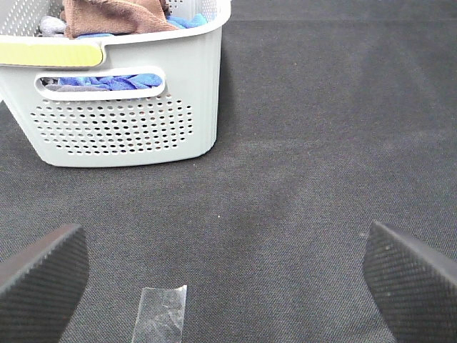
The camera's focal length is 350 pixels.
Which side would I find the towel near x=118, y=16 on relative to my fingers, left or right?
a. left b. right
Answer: a.
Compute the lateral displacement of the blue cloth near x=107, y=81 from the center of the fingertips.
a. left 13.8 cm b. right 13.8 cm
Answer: a.
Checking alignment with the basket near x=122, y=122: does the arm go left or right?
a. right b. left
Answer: b.
